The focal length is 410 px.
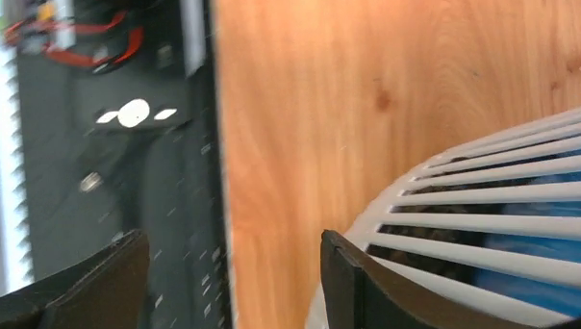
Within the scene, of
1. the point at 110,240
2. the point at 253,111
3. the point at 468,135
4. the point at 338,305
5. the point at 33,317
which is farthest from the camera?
the point at 468,135

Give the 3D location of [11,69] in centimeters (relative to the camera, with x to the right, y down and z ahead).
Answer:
(-17.1, -5.8, 23.9)

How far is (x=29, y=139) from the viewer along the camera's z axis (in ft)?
0.785

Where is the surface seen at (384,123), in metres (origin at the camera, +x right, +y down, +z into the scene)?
(0.065, -0.028, 0.300)

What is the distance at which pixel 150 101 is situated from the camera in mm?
256

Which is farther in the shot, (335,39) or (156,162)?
(335,39)

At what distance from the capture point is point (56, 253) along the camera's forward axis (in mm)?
239

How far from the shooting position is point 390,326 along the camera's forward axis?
0.077 meters

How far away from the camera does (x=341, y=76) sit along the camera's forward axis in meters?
0.293

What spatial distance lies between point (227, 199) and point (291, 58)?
0.105 meters

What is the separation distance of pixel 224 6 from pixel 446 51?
162 mm

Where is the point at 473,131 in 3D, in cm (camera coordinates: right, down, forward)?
(13.3, -2.4, 31.8)

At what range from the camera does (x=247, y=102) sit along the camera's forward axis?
276 millimetres

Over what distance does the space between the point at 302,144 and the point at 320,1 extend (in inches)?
3.90

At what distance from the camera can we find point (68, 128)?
24.5 centimetres

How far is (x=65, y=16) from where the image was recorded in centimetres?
24.7

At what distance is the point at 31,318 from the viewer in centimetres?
6.7

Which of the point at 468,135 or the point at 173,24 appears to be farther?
the point at 468,135

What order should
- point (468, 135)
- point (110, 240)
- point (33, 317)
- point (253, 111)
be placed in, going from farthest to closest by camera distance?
point (468, 135), point (253, 111), point (110, 240), point (33, 317)

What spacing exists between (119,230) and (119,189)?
26 millimetres

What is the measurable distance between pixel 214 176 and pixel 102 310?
17.4 cm

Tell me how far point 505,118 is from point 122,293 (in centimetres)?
30.5

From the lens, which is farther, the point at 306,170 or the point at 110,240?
the point at 306,170
